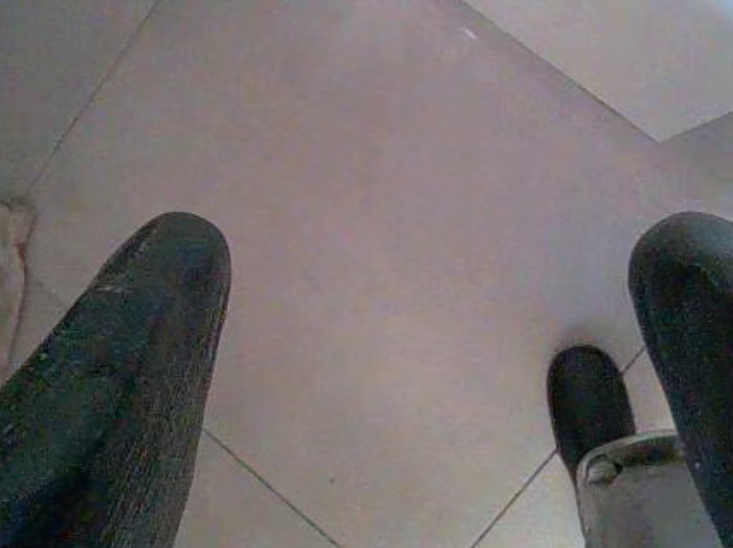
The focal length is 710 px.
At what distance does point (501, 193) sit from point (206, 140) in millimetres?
292

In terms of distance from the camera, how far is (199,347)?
8.9 cm

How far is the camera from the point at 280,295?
2.232 feet

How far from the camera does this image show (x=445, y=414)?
2.141 feet

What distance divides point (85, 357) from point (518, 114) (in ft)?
1.932

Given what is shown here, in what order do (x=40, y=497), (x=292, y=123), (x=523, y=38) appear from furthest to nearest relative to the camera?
(x=292, y=123) > (x=523, y=38) > (x=40, y=497)

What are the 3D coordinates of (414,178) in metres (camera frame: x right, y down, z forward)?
(0.045, -0.089, 0.644)

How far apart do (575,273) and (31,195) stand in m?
0.551

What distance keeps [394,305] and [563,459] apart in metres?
0.198

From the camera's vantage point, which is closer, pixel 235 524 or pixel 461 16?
pixel 461 16

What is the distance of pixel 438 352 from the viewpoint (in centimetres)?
65.1

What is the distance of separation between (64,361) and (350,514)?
0.649 metres

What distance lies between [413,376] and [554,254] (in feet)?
0.561

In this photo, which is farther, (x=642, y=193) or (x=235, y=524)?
(x=235, y=524)

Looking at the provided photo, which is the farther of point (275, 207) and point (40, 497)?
point (275, 207)

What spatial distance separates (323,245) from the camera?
668 mm

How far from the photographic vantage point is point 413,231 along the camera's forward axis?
2.128ft

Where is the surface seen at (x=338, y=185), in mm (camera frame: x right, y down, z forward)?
(-26, -84, 661)

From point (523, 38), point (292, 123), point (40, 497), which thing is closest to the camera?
point (40, 497)

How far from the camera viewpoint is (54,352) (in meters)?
0.070

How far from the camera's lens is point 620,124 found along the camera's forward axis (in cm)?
59.9

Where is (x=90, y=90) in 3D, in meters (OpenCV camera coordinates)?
(-0.281, -0.188, 0.713)

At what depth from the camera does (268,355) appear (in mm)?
686
